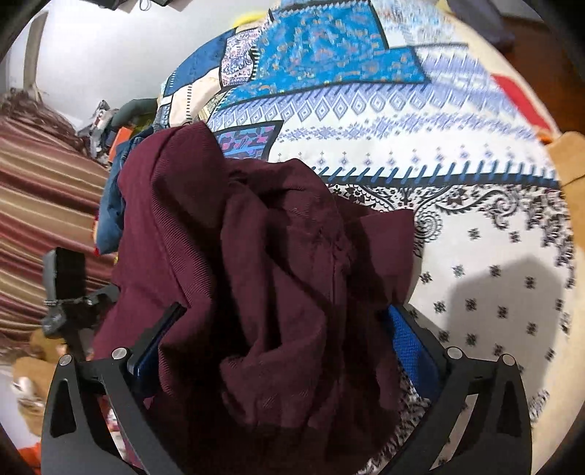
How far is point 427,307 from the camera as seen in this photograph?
9.5cm

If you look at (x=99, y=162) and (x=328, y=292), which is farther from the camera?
(x=99, y=162)

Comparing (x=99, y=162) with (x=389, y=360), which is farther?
(x=99, y=162)

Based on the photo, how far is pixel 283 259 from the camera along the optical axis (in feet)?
0.316

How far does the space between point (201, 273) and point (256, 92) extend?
237 mm

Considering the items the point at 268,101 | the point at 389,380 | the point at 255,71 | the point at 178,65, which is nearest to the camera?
the point at 389,380

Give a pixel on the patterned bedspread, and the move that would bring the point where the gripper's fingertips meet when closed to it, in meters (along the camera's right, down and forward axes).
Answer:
[456, 139], offset (0.110, -0.103, -0.026)

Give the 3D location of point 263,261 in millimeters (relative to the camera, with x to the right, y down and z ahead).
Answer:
(-9, 8, 91)

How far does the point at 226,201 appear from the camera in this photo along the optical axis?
102 mm

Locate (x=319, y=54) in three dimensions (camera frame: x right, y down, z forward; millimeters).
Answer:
(50, -274, 243)

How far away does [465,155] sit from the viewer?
9.9 cm

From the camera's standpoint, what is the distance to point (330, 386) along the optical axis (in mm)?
75

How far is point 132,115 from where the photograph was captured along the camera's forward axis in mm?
1139

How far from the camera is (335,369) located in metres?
0.078

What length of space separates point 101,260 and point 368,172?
186.1 centimetres

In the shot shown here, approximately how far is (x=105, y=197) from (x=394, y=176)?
1.838 feet

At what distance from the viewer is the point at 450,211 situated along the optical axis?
0.101m

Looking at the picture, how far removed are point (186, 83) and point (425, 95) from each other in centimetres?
58.1
